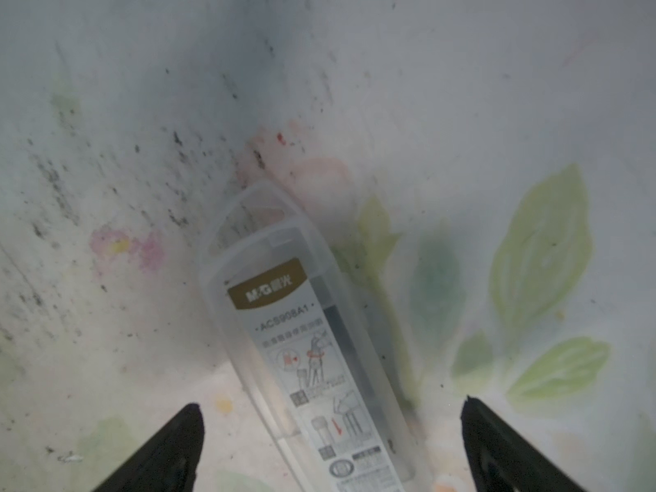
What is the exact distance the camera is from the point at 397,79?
0.087 metres

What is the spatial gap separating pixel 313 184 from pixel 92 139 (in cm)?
7.7

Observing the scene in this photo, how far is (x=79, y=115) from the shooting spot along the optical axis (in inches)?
3.71

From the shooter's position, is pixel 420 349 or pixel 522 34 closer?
pixel 522 34

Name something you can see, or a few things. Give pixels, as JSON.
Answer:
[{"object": "clear case", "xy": [312, 341]}]

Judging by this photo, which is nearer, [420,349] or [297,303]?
[297,303]

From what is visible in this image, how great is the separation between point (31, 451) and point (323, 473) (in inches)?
5.51

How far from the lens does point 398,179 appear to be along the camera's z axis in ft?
0.304

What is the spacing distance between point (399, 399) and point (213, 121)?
0.118 meters

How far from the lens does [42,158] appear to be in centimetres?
9.8

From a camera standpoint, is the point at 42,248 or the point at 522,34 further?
the point at 42,248

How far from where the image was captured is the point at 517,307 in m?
0.099

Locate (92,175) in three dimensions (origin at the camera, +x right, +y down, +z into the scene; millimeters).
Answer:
(-82, -23, 98)

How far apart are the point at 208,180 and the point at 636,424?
0.186 m

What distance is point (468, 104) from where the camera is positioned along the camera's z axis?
8.7cm

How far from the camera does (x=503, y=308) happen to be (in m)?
0.100

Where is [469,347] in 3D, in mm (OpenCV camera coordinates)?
(54, 36, 103)

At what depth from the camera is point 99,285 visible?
10.6 cm
